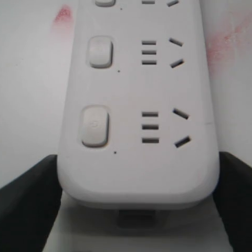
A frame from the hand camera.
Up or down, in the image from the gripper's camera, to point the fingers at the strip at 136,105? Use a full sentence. In the camera picture, the jaws need to travel toward the strip at 136,105 by going up.
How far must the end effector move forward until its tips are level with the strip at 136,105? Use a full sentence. To be level with the strip at 136,105, the gripper must still advance 0.2 inches.
